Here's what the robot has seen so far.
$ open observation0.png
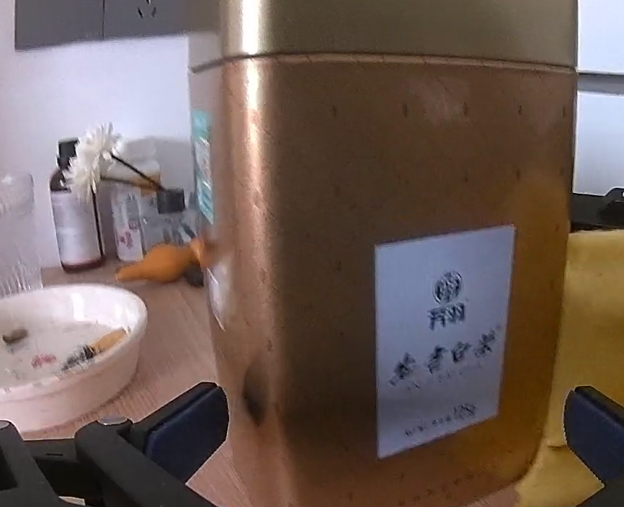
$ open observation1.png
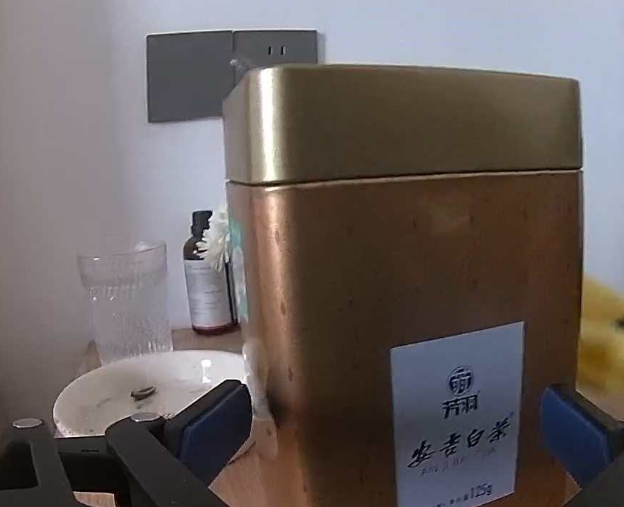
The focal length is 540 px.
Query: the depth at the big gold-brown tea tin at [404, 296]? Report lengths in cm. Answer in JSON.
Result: {"result_cm": 12.1}
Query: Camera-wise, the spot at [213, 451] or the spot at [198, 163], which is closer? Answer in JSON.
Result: {"result": "spot at [213, 451]"}
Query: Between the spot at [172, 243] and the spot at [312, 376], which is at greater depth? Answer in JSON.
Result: {"result": "spot at [172, 243]"}
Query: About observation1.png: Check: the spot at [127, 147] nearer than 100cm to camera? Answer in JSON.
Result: {"result": true}
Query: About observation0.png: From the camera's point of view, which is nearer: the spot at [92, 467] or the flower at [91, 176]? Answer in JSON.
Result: {"result": "spot at [92, 467]"}
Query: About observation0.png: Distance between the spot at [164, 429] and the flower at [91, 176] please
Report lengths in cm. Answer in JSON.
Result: {"result_cm": 42.1}
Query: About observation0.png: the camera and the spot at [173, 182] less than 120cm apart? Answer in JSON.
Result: {"result": true}
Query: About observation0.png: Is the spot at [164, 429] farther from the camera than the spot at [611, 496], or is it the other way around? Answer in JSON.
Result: {"result": "spot at [164, 429]"}
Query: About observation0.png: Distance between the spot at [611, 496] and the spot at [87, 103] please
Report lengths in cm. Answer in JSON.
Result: {"result_cm": 52.6}
